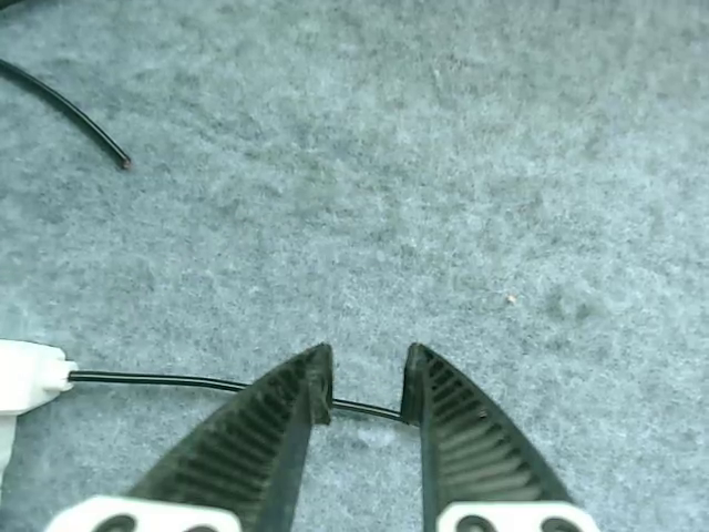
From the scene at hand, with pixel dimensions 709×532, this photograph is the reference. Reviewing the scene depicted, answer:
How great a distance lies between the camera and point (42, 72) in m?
0.183

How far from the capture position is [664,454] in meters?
0.192

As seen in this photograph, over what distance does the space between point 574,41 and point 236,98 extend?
0.135 metres

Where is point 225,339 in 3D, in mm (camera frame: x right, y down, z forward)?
(-52, 27, 184)

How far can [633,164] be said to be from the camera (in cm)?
19.9

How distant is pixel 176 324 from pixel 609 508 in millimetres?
176

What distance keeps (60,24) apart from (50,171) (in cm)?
5.5

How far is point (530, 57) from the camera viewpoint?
7.79 inches

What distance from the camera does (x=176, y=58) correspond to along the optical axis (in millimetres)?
187

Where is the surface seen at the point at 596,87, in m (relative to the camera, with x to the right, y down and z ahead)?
(0.091, -0.072, 0.199)

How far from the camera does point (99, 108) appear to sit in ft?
0.604

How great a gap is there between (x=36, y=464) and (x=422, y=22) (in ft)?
0.711

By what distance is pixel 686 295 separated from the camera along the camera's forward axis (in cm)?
19.7

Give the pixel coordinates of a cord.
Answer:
(167, 379)

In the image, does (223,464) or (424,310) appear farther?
(424,310)

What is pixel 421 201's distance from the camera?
0.192 m

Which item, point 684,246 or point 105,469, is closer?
point 105,469
